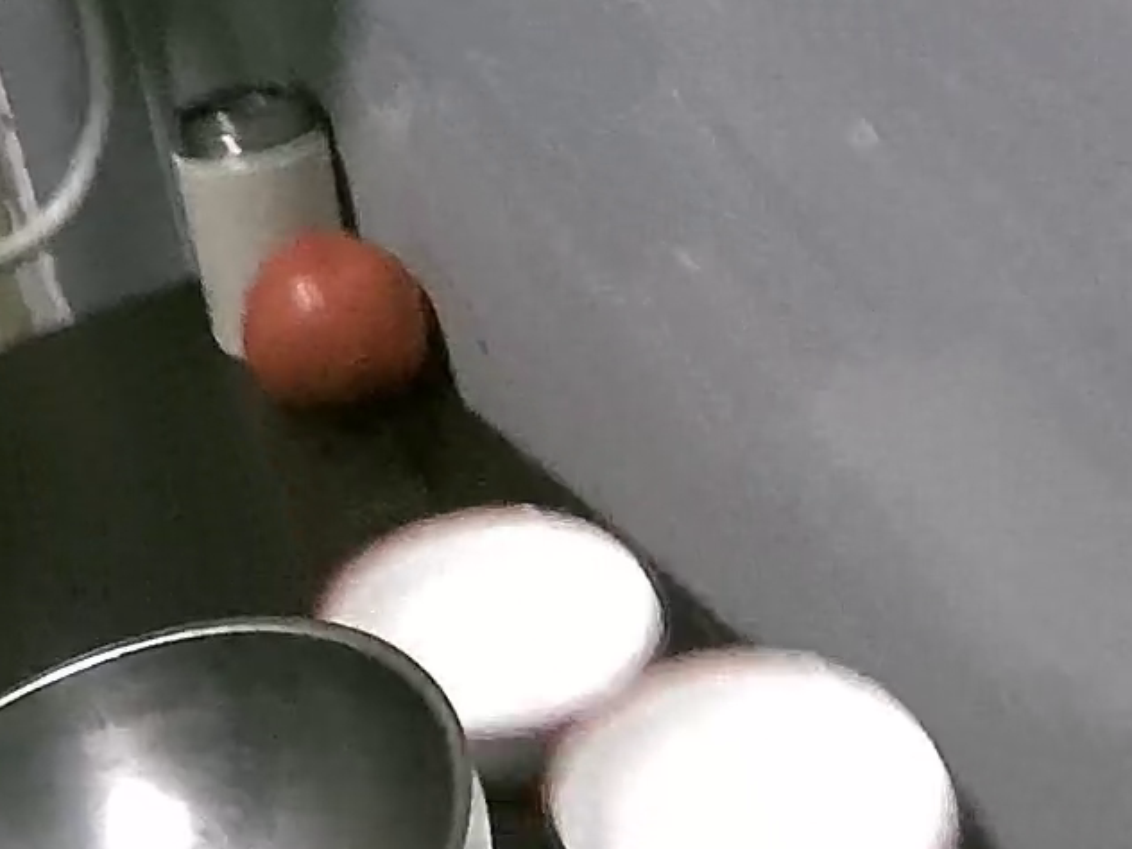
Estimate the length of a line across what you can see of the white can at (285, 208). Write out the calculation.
Real size ≈ 6.8 cm
Edges: (187, 232), (342, 195)
Apparent size = √((342 − 187)² + (232 − 195)²) = 159 px
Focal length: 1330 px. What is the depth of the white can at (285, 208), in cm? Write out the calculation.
Distance = focal length × real size ÷ apparent size = 1330 × 6.8 ÷ 159 = 56.9 cm
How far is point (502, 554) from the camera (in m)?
0.37
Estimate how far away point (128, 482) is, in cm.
50.8
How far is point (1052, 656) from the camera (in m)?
0.26
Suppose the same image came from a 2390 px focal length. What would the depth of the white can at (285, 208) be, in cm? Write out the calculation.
Distance = focal length × real size ÷ apparent size = 2390 × 6.8 ÷ 159 = 102.2 cm
